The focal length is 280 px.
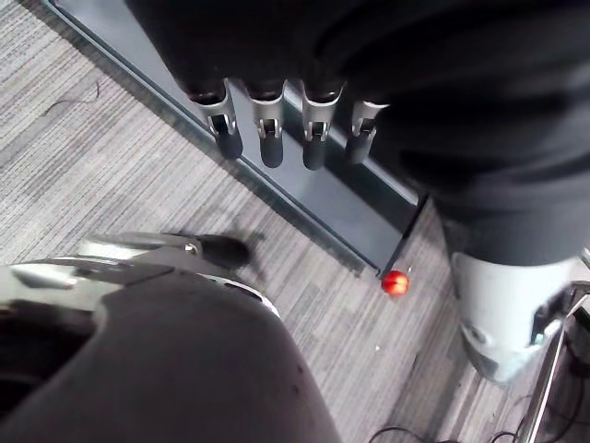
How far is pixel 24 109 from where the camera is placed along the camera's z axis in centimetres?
47.2

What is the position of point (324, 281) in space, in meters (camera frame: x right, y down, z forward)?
(0.046, 0.116, 0.646)

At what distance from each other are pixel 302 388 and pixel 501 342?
0.112 m

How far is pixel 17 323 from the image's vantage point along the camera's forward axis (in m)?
0.109

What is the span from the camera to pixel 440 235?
2.557 ft

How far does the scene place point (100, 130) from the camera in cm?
50.7

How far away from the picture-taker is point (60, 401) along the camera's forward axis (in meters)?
0.084

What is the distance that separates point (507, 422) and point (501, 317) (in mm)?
949

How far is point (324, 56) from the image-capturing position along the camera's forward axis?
2.90 inches

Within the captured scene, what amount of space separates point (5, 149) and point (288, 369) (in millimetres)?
616

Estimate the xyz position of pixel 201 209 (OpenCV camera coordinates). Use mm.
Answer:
(-203, -42, 556)

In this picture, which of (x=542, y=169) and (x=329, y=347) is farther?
(x=329, y=347)

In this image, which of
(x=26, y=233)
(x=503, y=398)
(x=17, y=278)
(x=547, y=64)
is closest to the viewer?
(x=547, y=64)

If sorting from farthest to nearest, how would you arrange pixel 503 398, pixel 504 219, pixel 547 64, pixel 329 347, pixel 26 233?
pixel 503 398
pixel 329 347
pixel 26 233
pixel 504 219
pixel 547 64

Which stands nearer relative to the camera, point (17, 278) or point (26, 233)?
point (17, 278)

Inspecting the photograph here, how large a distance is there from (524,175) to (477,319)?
0.313ft

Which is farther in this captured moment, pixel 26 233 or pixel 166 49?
pixel 26 233

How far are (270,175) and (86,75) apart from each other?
0.381 m

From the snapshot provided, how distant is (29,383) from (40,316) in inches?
1.45

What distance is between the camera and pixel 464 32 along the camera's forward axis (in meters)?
0.066

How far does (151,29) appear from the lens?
76 millimetres

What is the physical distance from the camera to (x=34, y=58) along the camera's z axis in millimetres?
479

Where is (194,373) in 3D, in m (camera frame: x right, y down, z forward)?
(-0.042, 0.055, 0.109)
